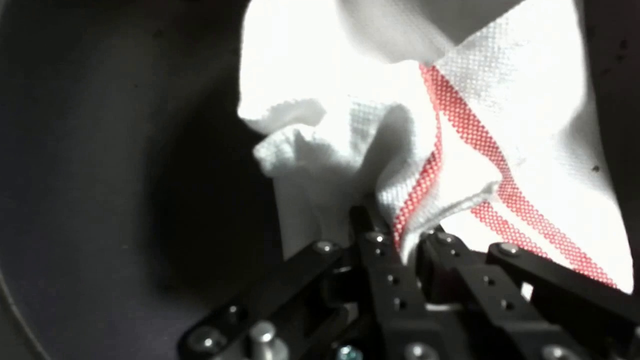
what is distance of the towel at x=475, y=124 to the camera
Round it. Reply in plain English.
The camera is 6 inches from the towel at x=475, y=124.
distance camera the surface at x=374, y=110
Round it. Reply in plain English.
About 6 inches from the camera.
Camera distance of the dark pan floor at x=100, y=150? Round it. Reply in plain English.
Around 7 inches.
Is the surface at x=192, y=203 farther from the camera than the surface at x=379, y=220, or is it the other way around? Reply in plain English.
The surface at x=192, y=203 lies farther out.
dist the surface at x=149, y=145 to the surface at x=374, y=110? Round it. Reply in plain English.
About 4 inches, straight-line.
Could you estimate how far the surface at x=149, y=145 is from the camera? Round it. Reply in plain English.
It's roughly 7 inches from the lens.
